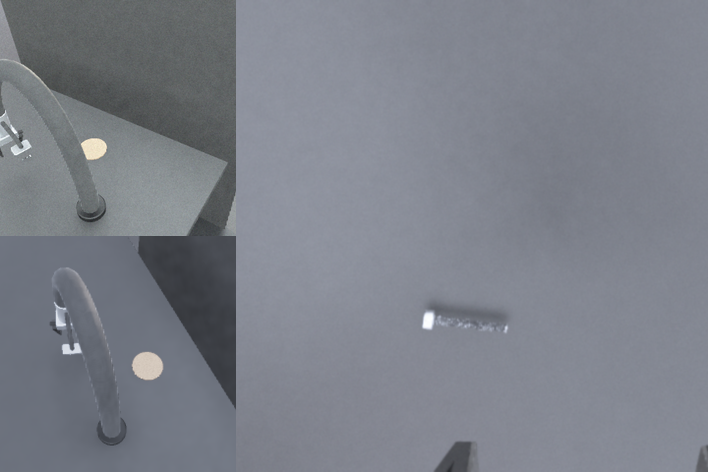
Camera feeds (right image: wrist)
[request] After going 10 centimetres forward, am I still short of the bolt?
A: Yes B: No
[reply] B
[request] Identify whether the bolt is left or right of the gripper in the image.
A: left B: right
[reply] A
